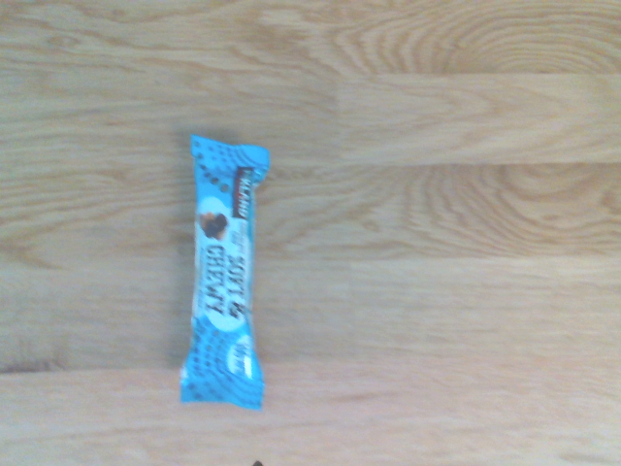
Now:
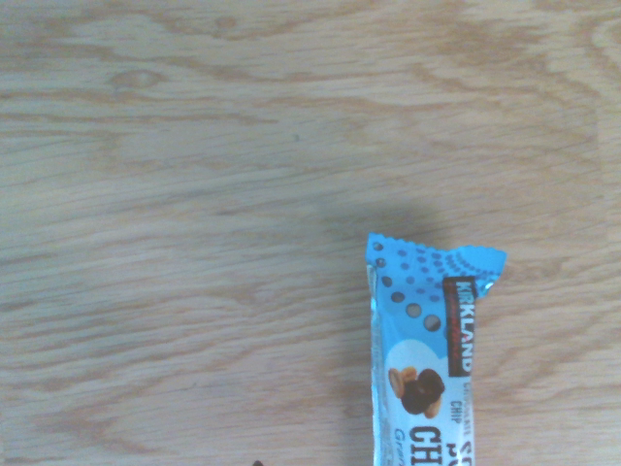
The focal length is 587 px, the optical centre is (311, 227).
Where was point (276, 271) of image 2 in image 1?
[140, 162]
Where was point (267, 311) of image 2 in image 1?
[133, 185]
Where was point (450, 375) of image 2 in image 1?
[232, 217]
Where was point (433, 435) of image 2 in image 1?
[219, 250]
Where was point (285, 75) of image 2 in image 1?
[153, 46]
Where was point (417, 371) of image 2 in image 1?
[213, 214]
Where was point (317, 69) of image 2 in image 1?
[173, 44]
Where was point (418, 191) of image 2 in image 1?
[230, 121]
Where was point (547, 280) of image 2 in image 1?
[303, 177]
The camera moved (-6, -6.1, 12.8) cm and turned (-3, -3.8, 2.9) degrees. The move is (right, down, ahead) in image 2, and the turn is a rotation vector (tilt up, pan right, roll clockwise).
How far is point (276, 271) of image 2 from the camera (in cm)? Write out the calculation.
In image 1: (140, 162)
Lens distortion: small
With the camera's turn undone = (140, 162) rotated by (3, 3.8, -2.9) degrees = (177, 140)
Parallax in y = 140 - 271 = -131 px
Pixels from centre = 140 - 227 = -87 px
Depth = (focal length · move down - pixels from centre · move ahead) / parallax = (587 · (-6.1) - (-87) · 12.8) / (-131) = (-3580.7 - (-1113.6)) / (-131) = -2467.1 / (-131) = 18.8 cm
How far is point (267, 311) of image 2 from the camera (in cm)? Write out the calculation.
In image 1: (133, 185)
Lens distortion: small
With the camera's turn undone = (133, 185) rotated by (3, 3.8, -2.9) degrees = (171, 163)
Parallax in y = 163 - 311 = -148 px
Pixels from centre = 163 - 227 = -64 px
Depth = (focal length · move down - pixels from centre · move ahead) / parallax = (587 · (-6.1) - (-64) · 12.8) / (-148) = (-3580.7 - (-819.2)) / (-148) = -2761.5 / (-148) = 18.7 cm
